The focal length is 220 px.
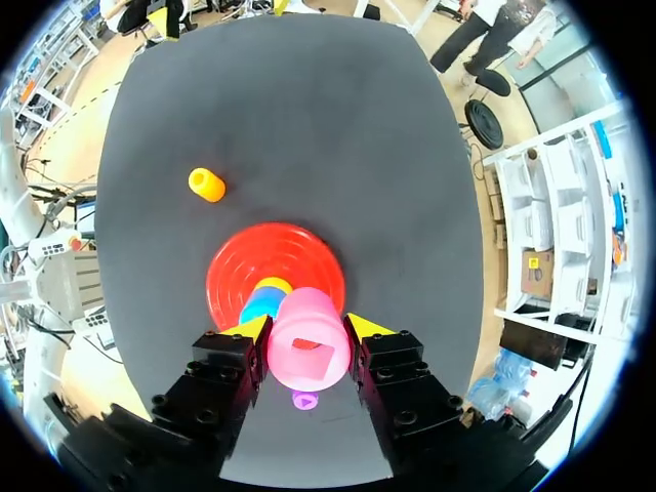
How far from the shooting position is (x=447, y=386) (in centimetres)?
28.4

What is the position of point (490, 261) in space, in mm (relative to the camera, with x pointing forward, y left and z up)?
(1100, -1173, -151)

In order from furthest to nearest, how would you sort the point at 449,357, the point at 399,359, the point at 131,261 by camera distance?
the point at 449,357, the point at 131,261, the point at 399,359

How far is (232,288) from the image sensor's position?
0.764 feet

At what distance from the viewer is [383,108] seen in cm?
28.4

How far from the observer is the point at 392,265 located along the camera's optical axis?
0.909ft

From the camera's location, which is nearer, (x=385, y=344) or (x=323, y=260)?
(x=385, y=344)

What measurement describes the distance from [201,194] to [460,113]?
1.71 meters

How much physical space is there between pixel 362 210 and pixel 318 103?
173 mm

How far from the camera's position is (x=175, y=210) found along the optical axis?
25.1cm

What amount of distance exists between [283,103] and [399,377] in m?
0.33

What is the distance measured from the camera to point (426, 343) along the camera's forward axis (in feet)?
0.92

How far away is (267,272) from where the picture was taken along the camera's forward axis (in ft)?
0.78

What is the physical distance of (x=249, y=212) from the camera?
0.26 m

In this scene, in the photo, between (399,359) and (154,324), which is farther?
(154,324)

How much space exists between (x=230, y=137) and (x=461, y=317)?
456mm

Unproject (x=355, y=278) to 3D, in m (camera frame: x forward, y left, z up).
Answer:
(0.272, -0.051, -0.050)

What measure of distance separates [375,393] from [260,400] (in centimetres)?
29.0

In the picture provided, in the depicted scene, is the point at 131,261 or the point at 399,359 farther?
the point at 131,261

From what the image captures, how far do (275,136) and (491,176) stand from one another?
154.2cm

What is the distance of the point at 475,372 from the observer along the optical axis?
3.582 feet

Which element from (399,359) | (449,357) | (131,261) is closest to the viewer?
(399,359)

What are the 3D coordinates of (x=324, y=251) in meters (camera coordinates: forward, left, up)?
(0.248, -0.010, -0.014)
